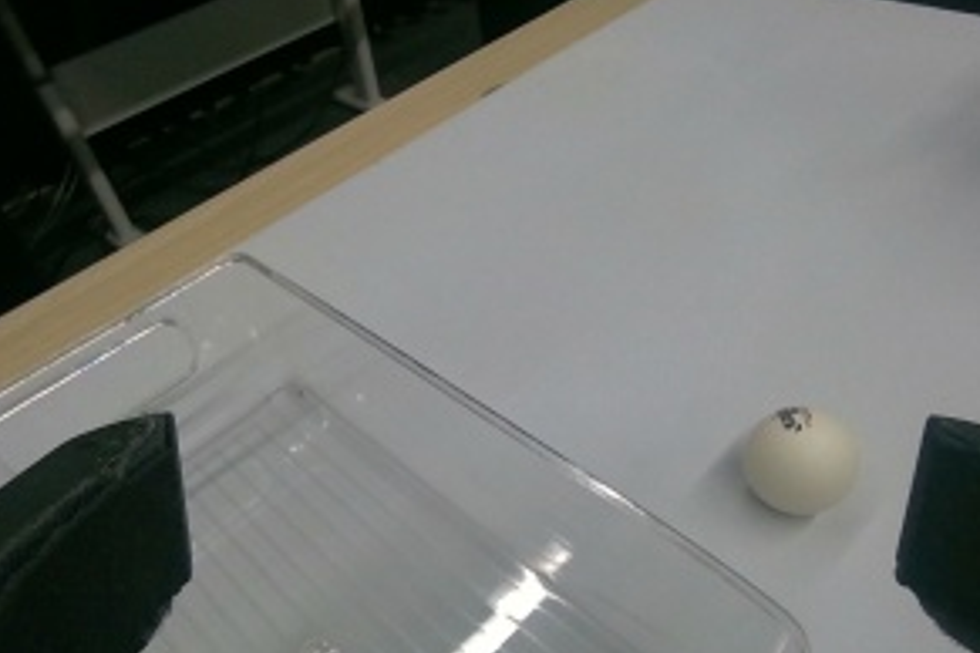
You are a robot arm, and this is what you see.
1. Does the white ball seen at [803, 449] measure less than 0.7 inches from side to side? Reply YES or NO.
NO
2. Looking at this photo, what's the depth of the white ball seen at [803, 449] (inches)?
10.4 inches
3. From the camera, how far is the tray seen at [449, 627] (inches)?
10.8 inches
